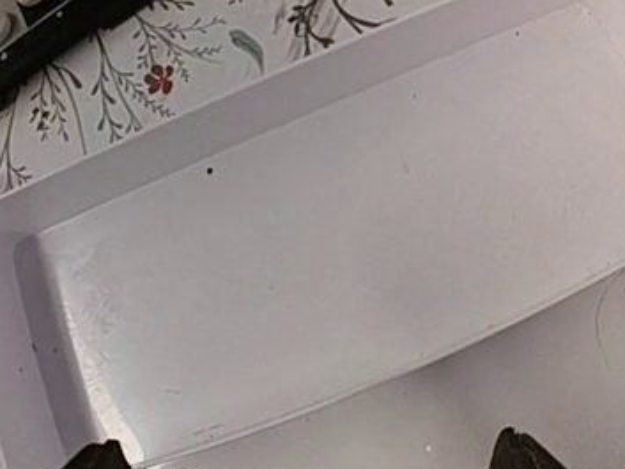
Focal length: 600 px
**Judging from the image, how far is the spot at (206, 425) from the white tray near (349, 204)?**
In the real scene, the spot at (206, 425) and the white tray near (349, 204) are separated by 93 millimetres, point to point.

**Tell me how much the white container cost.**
Can't tell from the photo.

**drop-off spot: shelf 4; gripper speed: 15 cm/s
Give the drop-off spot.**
Shelf 4.

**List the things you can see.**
A shallow white tray or box with small dark specks, a white surface with a floral pattern, a black object at the top left, and dark gripper tips at the bottom edge.

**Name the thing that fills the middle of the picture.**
A shallow white tray or box.

